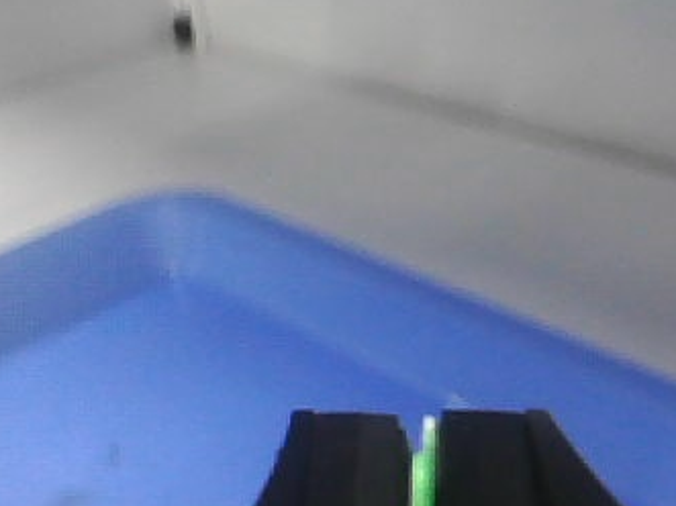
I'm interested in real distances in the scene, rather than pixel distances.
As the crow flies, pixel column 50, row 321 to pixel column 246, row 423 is 0.107 m.
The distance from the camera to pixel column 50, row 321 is 0.403 m.
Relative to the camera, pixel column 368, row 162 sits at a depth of 0.518 m.
